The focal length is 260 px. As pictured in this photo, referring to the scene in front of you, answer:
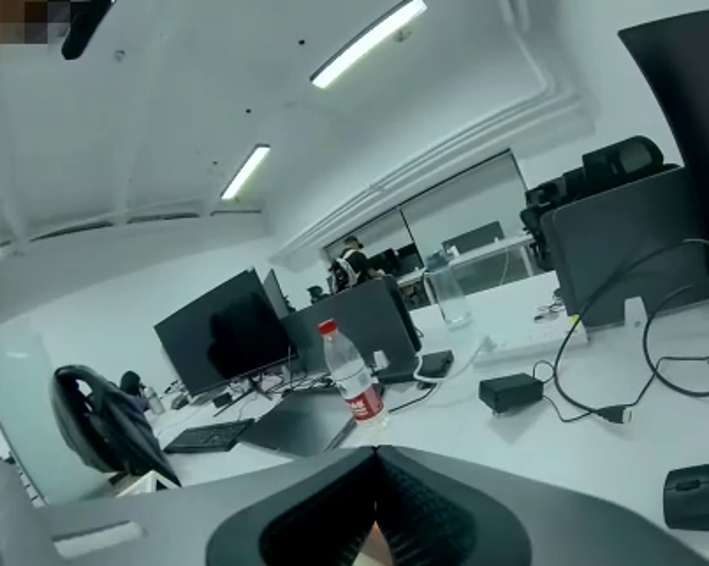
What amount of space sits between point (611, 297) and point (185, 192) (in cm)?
508.1

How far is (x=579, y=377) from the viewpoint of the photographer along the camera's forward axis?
31.8 cm

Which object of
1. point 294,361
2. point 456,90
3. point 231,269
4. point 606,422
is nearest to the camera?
point 606,422

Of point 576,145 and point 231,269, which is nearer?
point 576,145

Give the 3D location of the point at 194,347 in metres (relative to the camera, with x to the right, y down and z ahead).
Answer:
(-0.676, 0.254, 1.010)

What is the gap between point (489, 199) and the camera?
3.187 meters

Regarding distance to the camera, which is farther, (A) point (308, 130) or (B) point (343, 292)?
(A) point (308, 130)

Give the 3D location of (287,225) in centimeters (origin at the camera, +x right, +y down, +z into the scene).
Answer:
(-132.4, -114.2, 522.2)

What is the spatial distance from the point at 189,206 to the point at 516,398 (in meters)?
5.352

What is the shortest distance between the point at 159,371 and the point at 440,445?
423.5cm

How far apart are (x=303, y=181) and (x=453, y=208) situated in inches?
104.21

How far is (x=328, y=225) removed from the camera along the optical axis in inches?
168.84

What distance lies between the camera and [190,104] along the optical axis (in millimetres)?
2428

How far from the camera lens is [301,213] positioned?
4.910 meters

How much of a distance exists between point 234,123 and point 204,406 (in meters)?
3.331

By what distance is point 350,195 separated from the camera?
358.8 cm

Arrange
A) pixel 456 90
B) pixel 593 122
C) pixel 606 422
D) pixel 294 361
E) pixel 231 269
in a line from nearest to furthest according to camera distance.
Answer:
pixel 606 422 → pixel 294 361 → pixel 593 122 → pixel 456 90 → pixel 231 269

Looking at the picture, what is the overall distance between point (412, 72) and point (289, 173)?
2715mm

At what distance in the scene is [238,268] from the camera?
4.725 metres

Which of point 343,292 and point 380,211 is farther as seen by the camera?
point 380,211

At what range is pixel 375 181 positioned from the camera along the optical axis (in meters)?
3.329

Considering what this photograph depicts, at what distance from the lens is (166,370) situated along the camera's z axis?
10.844ft

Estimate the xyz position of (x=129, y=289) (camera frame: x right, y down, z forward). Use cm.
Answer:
(-332.4, 0.4, 332.3)
